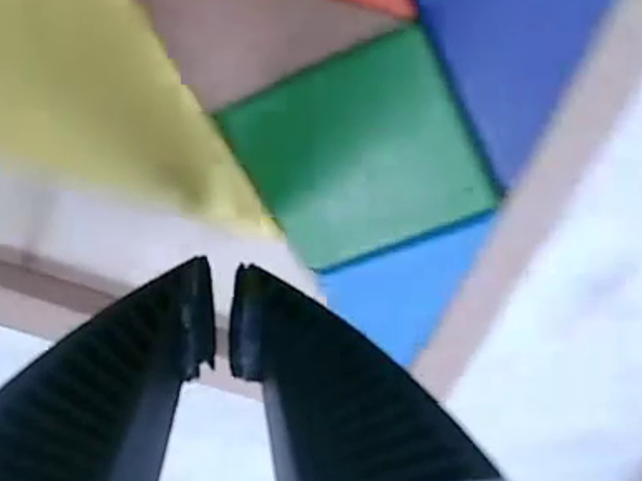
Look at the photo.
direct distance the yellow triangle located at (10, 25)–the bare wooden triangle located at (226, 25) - 38 mm
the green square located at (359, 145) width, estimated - 39 mm
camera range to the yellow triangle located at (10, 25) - 130 mm
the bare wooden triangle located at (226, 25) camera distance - 126 mm
